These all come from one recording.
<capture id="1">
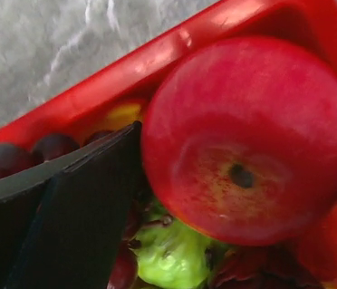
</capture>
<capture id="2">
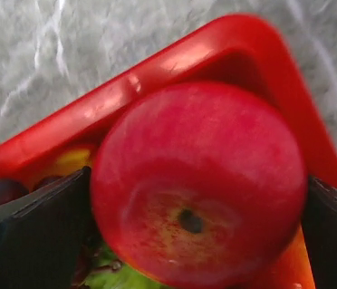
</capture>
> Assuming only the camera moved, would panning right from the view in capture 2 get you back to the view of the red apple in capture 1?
No.
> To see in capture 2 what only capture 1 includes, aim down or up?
Down.
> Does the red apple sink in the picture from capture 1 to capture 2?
Yes.
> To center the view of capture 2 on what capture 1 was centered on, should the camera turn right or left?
Left.
